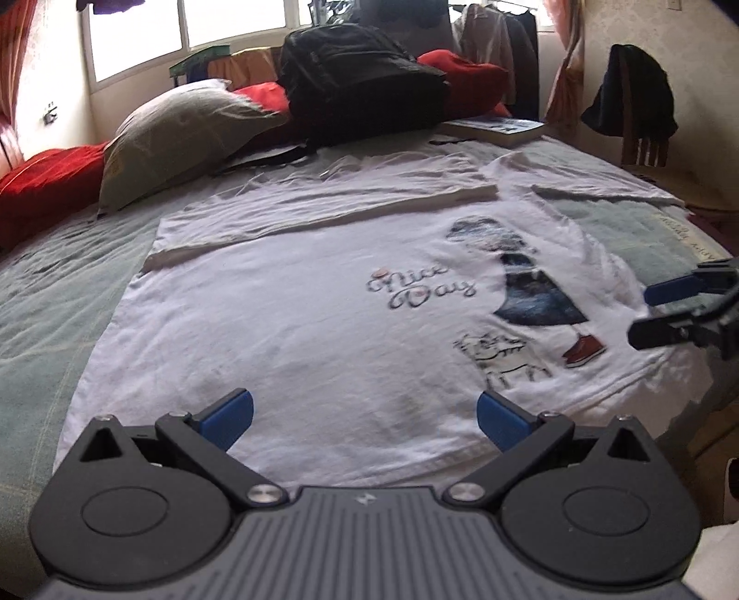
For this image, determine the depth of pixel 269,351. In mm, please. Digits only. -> 206
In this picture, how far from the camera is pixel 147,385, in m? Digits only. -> 0.186
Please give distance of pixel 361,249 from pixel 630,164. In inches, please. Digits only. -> 50.6
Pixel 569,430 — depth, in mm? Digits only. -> 79
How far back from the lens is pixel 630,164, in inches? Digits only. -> 36.4
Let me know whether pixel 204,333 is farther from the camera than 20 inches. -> No
